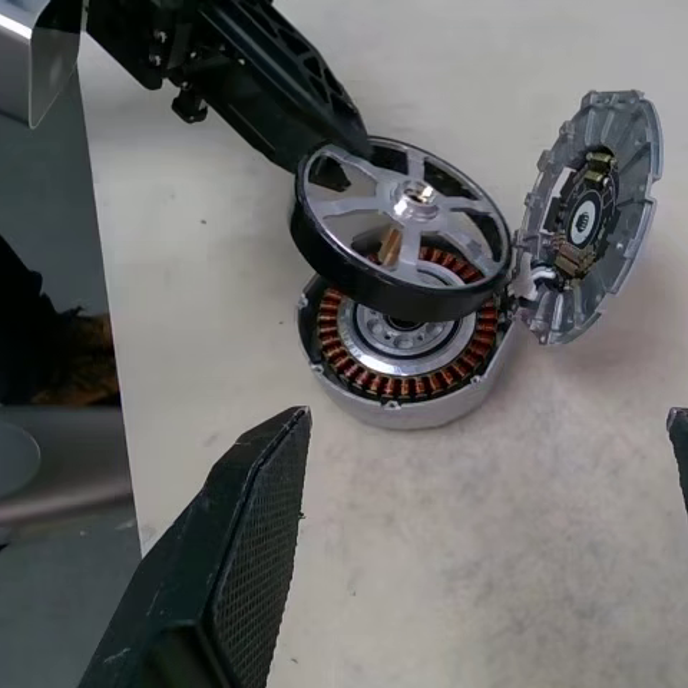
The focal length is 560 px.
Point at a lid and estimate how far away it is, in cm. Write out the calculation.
Pixel: (589, 204)
Endpoints: (542, 343), (629, 91)
Size in the image = √((629 - 542)² + (343 - 91)²) = 267 px
True size ≈ 8.7 cm
Distance from the camera = focal length · true size / size in the image = 560 · 8.7 / 267 = 18.2 cm
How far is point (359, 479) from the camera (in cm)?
21.6
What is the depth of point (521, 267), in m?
0.223
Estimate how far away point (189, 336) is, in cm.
25.6
